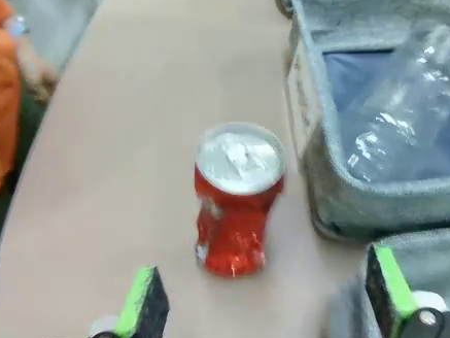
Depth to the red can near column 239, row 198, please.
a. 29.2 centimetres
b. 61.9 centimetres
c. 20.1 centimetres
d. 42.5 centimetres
c
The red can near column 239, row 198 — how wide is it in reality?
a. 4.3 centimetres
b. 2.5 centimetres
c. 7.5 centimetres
a
